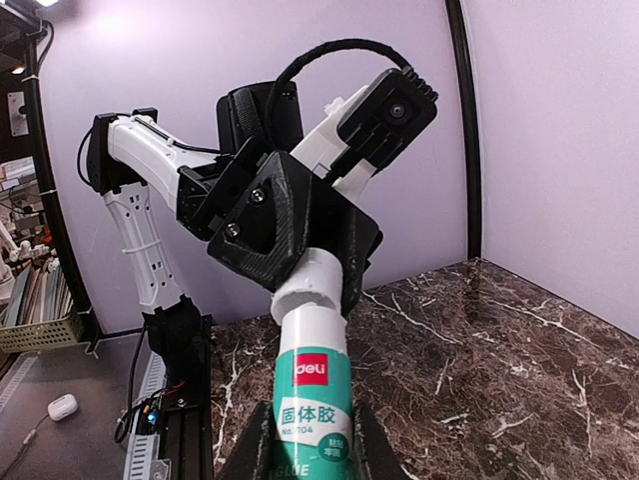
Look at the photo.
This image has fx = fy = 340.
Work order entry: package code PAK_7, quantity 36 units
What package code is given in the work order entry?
PAK_7
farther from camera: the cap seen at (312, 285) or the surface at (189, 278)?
The surface at (189, 278)
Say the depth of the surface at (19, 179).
65.6 cm
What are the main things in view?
Two robot arm parts or grippers, a glue stick, a marbled tabletop, pale panels and a basket
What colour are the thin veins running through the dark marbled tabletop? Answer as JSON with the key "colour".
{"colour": "white"}
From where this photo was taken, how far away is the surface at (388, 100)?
16.4 cm
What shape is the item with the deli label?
It is shaped like an upright cylinder.
